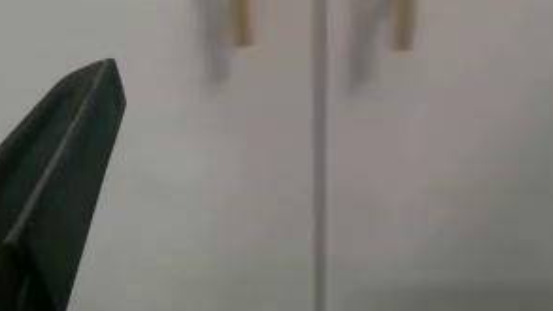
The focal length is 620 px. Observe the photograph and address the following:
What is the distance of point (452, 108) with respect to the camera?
352 mm

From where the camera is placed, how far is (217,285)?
0.495 metres

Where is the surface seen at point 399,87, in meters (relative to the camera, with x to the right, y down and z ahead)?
(0.069, -0.039, 0.343)

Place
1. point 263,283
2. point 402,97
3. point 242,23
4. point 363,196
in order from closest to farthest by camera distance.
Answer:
point 242,23 → point 402,97 → point 363,196 → point 263,283

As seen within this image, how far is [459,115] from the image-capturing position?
35.6 centimetres

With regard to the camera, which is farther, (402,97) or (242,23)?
(402,97)

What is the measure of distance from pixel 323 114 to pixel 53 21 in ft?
0.510

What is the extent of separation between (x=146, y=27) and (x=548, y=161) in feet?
0.837

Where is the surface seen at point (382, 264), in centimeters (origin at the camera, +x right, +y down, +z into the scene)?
(7.9, 8.0, 46.6)

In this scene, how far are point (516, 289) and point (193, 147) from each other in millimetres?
280

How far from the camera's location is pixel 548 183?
1.294 ft

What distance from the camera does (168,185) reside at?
0.412m

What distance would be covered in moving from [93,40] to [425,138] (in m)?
0.198

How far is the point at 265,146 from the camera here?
0.382 metres

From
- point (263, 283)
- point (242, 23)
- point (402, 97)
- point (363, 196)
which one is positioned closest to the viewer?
point (242, 23)

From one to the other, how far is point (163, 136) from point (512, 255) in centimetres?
26.5

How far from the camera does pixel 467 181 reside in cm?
39.6

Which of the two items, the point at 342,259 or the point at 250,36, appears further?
the point at 342,259

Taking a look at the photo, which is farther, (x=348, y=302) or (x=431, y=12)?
(x=348, y=302)

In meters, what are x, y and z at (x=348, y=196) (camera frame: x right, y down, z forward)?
(0.048, 0.027, 0.413)

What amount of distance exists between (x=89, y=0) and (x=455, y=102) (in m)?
0.207

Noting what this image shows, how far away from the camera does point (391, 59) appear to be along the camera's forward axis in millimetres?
329

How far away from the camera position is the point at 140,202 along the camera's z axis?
1.399 ft
